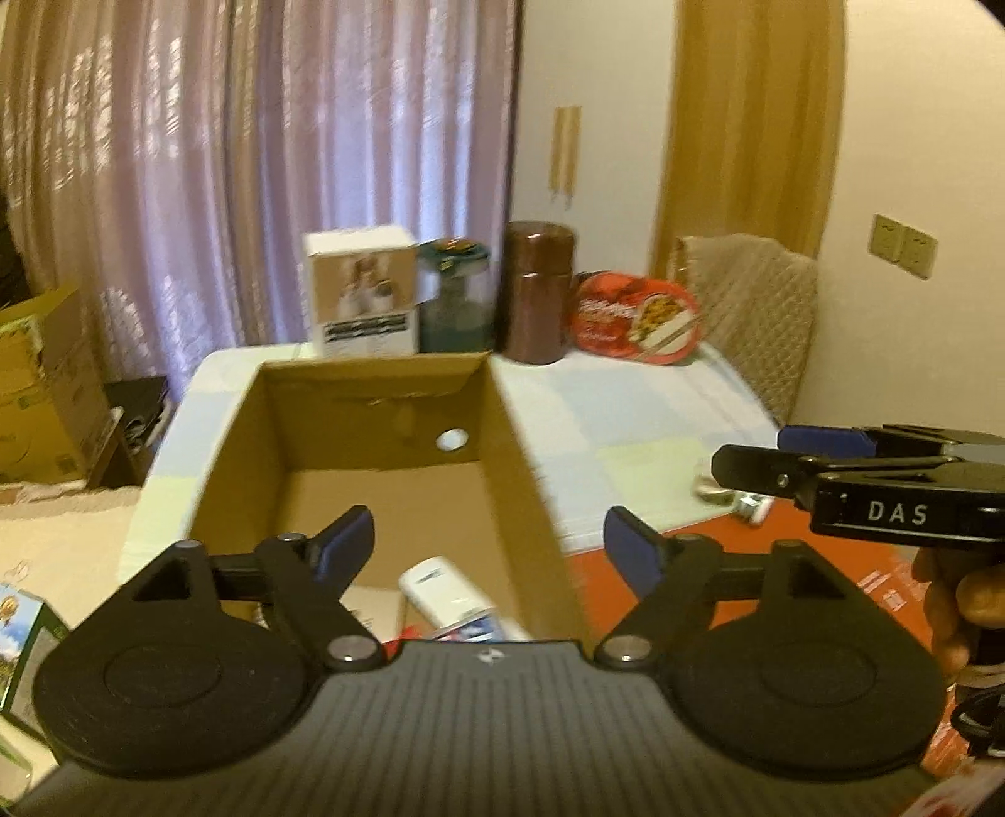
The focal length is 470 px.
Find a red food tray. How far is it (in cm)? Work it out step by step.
Pixel: (635, 318)
Opposite edges: (629, 361), (642, 276)
Apparent size = √((642 - 629)² + (361 - 276)²) = 86 px
Real size ≈ 13.3 cm
Distance from the camera = focal length · real size / apparent size = 470 · 13.3 / 86 = 72.7 cm
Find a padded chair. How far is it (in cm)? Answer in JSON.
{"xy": [748, 308], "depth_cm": 80.5}
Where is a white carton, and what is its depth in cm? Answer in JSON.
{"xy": [362, 293], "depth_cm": 54.8}
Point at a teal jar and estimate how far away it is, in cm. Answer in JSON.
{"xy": [456, 296], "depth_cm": 61.3}
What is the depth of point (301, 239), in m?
1.330
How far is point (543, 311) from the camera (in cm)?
65.3
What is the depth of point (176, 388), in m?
1.451
